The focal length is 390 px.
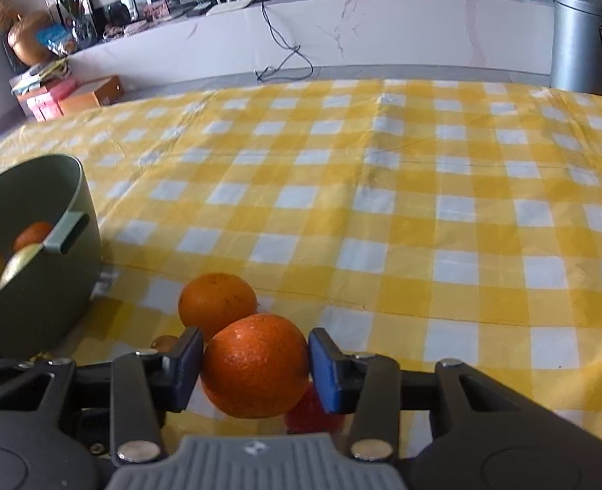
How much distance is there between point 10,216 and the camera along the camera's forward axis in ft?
0.99

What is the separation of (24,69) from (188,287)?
104.38 inches

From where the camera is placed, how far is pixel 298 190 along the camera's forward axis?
318 millimetres

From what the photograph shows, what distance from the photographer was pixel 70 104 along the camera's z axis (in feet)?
5.70

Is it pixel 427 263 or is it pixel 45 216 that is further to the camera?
pixel 45 216

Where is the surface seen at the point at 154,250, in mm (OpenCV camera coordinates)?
(-114, 4, 295)

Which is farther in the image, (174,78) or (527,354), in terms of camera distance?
(174,78)

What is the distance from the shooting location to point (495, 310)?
211 mm

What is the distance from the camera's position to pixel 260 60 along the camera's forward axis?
1.59 metres

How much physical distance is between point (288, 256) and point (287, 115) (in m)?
0.21

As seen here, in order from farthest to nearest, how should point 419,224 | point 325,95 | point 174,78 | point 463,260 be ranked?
point 174,78, point 325,95, point 419,224, point 463,260

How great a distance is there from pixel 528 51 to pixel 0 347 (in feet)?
5.70

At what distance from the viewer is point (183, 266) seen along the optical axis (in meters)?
0.28

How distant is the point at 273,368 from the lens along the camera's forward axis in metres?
0.12

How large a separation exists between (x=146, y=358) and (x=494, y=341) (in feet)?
0.59

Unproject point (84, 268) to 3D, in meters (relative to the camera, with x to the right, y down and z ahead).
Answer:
(-0.142, 0.016, 0.235)

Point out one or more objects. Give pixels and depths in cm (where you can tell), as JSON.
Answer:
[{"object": "red fruit", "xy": [305, 413]}, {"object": "loose orange", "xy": [216, 304], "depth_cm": 20.8}]

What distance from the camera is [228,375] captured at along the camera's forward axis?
0.12 metres
